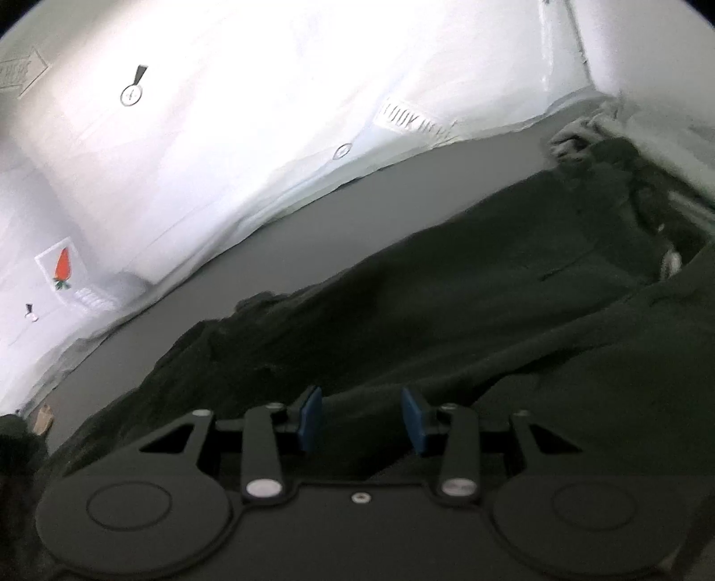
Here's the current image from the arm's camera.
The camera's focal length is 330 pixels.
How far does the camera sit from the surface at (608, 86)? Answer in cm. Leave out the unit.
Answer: 38.8
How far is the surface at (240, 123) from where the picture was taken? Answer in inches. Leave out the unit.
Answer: 14.9
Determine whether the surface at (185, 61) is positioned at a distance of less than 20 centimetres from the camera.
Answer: No.
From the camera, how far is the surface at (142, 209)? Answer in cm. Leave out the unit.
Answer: 40.5
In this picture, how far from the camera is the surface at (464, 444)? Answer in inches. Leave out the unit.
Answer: 2.8
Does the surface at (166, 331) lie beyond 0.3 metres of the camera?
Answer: Yes.
